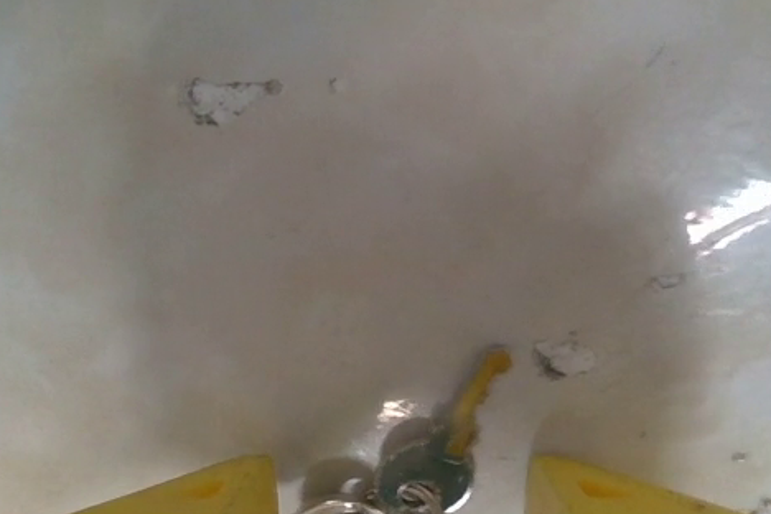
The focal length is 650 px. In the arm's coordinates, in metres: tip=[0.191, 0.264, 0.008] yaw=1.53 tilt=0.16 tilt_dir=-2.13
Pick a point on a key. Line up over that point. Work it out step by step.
Key: at (439, 458)
Going straight down, the gripper lands at: (402, 484)
Gap right in the image ≈ 0.005 m
Gap up in the image ≈ 0.005 m
Image right, in the arm's axes = (cos(yaw), sin(yaw)) = (cos(1.53), sin(1.53)) = (0.041, 0.999)
Image up, in the arm's axes = (-sin(yaw), cos(yaw)) = (-0.999, 0.041)
Move = gap right · image right + gap up · image up = 0.005 · (0.041, 0.999) + 0.005 · (-0.999, 0.041) = (-0.005, 0.005) m
Goal = tip + move = (0.191, 0.264) + (-0.005, 0.005) = (0.186, 0.269) m
Distance to move = √((-0.005)² + 0.005²) = 0.007 m
Lined up before moving (within 0.02 m)? 0.007 < 0.02, so yes
